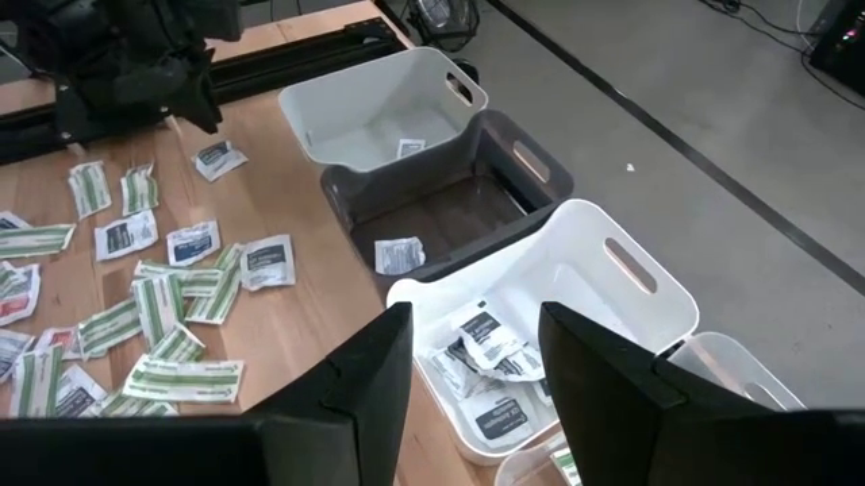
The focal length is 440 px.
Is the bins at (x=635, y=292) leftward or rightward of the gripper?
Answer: right
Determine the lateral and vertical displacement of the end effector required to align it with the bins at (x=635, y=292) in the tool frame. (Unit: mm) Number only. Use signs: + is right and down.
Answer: (147, 106)
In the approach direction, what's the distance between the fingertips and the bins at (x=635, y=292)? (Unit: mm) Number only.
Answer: 222
